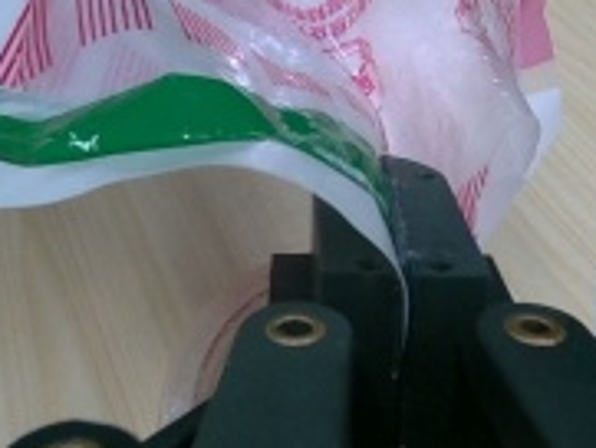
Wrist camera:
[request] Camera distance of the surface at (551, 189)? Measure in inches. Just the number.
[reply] 12.5
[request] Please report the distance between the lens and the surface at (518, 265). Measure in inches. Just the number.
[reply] 11.4
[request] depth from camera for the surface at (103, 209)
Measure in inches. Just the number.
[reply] 11.1
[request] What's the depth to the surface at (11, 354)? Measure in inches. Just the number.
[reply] 9.5
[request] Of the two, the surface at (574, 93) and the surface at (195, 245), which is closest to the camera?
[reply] surface at (195, 245)
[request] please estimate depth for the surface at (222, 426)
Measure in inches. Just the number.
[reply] 2.4
